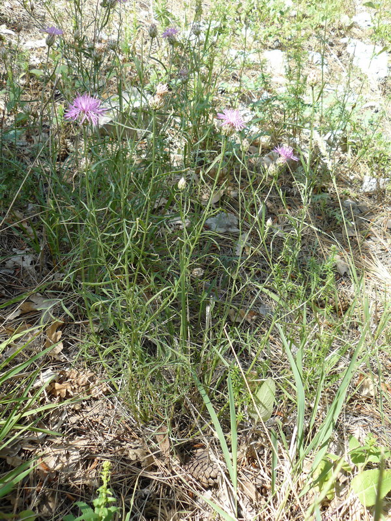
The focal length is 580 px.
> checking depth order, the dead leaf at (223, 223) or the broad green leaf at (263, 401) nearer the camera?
broad green leaf
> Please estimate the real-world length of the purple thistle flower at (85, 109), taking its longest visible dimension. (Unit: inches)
2.1
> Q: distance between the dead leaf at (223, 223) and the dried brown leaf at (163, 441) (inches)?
18.6
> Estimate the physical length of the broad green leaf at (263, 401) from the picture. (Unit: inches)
2.4
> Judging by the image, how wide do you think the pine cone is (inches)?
1.8
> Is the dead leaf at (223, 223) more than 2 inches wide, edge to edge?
no
